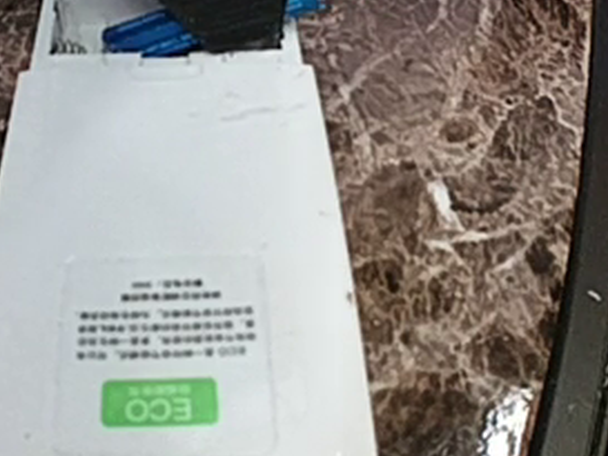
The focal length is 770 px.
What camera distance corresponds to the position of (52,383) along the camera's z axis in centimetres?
9.5

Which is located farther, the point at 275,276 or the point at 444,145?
the point at 444,145

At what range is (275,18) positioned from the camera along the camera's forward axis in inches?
5.31

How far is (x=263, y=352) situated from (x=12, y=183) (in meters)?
0.05

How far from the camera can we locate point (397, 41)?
0.552ft

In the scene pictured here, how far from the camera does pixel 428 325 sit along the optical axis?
0.13 meters

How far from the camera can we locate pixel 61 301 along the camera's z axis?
0.10m

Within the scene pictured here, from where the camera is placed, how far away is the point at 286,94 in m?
0.13

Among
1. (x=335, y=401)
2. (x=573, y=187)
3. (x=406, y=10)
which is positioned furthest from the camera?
(x=406, y=10)

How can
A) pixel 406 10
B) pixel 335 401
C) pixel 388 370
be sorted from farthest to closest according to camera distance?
pixel 406 10
pixel 388 370
pixel 335 401

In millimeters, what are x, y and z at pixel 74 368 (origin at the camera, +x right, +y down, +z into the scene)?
(-30, 19, 97)

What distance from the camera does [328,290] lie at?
0.357ft

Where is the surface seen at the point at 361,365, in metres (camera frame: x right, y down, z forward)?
(0.008, 0.019, 0.102)

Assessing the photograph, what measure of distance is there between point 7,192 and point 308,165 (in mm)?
48

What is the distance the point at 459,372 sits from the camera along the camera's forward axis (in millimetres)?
123

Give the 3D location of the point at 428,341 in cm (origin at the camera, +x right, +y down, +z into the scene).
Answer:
(2.1, 1.9, 12.6)

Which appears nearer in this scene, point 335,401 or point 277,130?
point 335,401

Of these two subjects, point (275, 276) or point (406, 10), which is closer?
point (275, 276)

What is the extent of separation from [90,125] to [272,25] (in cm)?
3.9

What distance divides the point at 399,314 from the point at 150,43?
0.07 meters

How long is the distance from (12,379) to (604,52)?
5.88 inches

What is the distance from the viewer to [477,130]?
154mm
